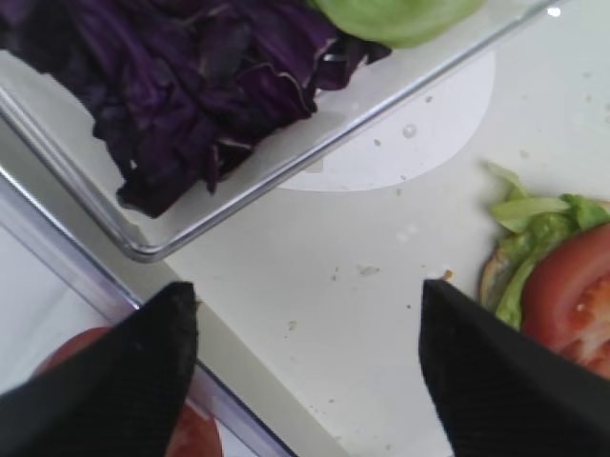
[request] State the lateral offset of the bright red tomato slice near (195, 438) with respect to the gripper tips.
[reply] 46 mm to the left
[request] In the end effector frame, what up/down move lines me up with the bright red tomato slice near (195, 438)?
[reply] 89 mm down
[request] camera to the bright red tomato slice near (195, 438) distance pls
[reply] About 194 mm
